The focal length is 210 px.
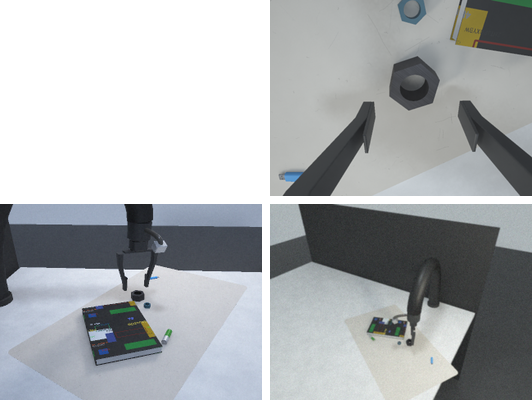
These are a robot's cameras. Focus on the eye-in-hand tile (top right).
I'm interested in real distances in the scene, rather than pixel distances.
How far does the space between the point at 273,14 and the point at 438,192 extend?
0.262 m

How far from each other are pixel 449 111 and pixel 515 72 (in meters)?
0.072

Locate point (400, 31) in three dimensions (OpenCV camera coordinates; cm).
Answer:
(0.0, -5.5, 17.3)

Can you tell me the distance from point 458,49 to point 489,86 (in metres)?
0.051

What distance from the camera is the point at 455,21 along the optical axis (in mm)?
170

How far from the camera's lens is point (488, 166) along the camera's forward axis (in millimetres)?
254

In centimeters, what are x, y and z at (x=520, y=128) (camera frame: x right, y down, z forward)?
(13.1, 3.3, 22.8)

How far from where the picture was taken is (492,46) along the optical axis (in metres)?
0.165

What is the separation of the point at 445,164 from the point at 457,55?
0.437 ft

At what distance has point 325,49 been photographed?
0.177 metres

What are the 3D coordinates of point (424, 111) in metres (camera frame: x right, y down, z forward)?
(0.024, 0.013, 0.211)

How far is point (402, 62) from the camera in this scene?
18.2 centimetres

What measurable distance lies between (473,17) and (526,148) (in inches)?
6.93

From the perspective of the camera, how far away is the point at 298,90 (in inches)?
7.61

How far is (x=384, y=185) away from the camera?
25.9 cm

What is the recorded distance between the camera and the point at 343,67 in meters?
0.185

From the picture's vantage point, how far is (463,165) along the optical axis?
251 millimetres
